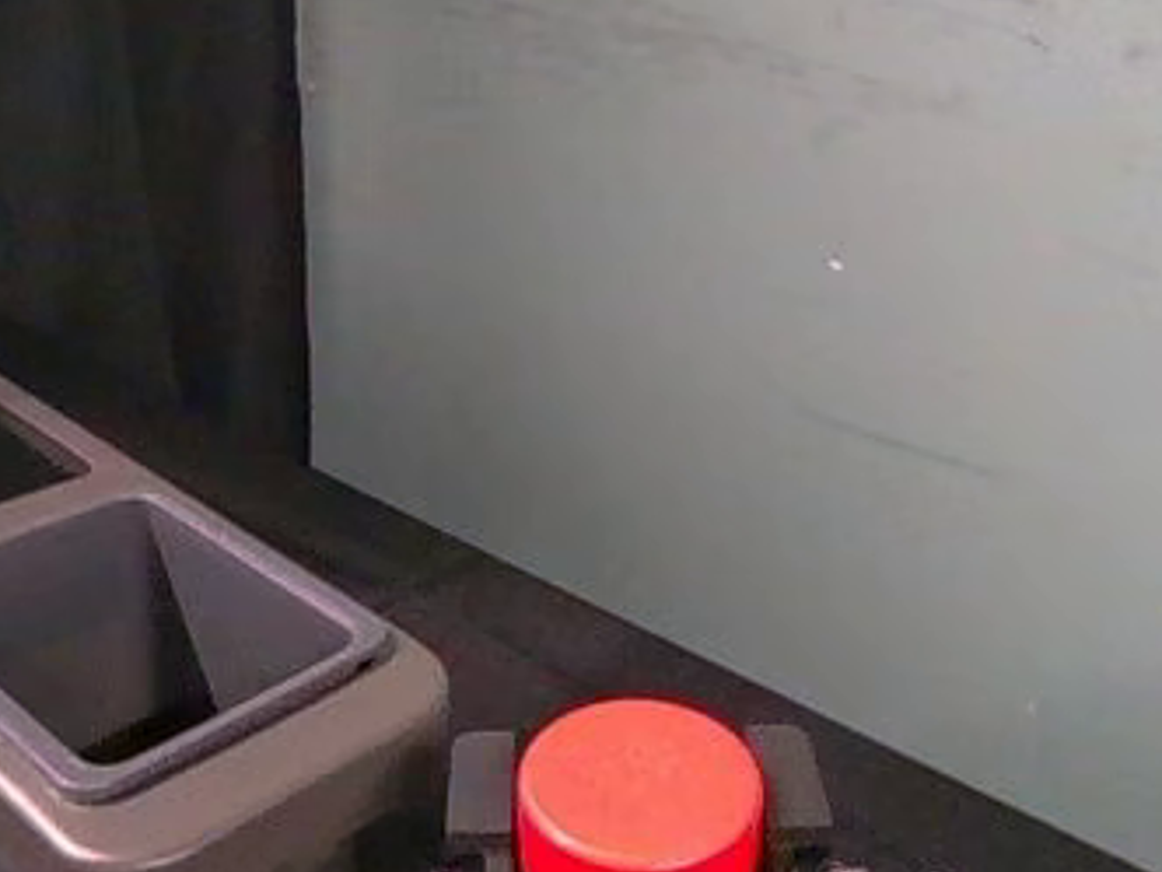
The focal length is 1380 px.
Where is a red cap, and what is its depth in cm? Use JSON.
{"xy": [635, 793], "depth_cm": 13.4}
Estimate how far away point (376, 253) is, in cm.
97.3
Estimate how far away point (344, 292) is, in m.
1.004
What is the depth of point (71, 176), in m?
0.942
